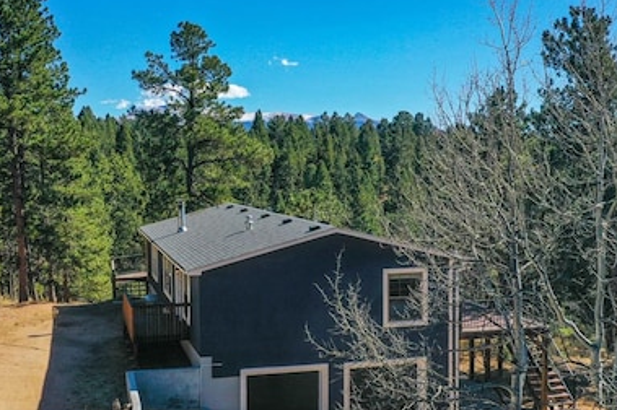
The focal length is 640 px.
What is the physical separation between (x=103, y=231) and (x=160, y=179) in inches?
361

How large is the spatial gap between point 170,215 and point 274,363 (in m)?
16.2

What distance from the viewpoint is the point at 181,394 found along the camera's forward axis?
1484cm

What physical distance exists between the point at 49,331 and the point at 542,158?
662 inches

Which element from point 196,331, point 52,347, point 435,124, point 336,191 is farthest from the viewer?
point 336,191

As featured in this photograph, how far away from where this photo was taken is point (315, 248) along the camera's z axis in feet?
50.3

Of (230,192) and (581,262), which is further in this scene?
(230,192)

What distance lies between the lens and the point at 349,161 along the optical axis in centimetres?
7860

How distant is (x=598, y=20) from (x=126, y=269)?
38.3 meters

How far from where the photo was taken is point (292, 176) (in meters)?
64.5

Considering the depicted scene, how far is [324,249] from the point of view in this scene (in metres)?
15.4

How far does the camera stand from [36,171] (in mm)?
27575

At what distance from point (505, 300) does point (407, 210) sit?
3.94 meters

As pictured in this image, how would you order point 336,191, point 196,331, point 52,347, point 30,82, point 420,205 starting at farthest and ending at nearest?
1. point 336,191
2. point 30,82
3. point 52,347
4. point 196,331
5. point 420,205

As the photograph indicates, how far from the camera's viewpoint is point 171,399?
1481 cm

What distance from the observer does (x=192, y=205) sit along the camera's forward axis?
29.5 metres

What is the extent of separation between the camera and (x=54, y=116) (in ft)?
84.7

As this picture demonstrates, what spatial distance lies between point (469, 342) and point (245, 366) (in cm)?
901

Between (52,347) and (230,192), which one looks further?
(230,192)

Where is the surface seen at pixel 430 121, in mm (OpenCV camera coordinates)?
(1854, -1281, 10033)

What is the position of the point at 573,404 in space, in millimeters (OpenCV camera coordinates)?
(7159, 5421, 17810)

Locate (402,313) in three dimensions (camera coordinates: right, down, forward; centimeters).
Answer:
(232, 269, 1602)

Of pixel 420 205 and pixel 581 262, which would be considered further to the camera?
pixel 581 262
